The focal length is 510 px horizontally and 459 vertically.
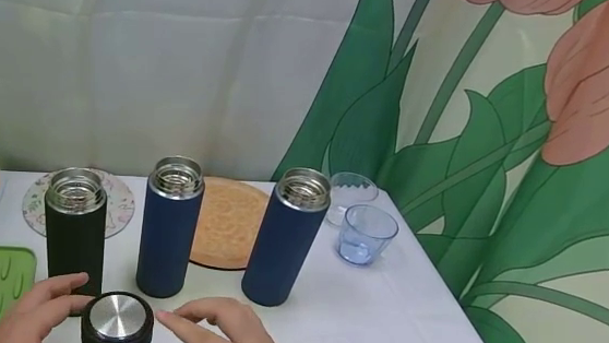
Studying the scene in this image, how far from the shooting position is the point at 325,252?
2.619 feet

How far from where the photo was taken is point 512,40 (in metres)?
0.855

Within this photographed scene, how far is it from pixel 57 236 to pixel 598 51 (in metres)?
0.654

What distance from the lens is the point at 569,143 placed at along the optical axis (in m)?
0.689

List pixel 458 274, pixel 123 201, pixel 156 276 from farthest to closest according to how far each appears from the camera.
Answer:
1. pixel 458 274
2. pixel 123 201
3. pixel 156 276

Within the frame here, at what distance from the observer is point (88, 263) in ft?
1.844

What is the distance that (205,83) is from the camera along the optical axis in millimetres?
775

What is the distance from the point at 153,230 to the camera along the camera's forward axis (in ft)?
1.920

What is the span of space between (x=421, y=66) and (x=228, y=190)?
0.372m

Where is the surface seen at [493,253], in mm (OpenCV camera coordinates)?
(258, 128, 832)

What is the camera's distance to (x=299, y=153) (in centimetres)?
90.2

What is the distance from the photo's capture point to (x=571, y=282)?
0.684 meters

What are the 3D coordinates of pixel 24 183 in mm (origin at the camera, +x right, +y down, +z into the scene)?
(-436, 24, 733)

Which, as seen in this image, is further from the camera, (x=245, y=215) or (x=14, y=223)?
(x=245, y=215)

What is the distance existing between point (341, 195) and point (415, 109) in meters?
0.219

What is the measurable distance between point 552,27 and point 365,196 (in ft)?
1.175

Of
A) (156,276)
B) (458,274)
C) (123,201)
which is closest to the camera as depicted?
(156,276)

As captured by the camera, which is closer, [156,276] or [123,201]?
[156,276]

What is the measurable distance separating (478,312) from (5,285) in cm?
64.7

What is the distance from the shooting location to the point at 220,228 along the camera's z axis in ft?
2.550

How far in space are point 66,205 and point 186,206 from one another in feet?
0.479

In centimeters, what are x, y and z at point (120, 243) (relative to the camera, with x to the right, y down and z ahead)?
(-27.1, 12.2, 73.2)
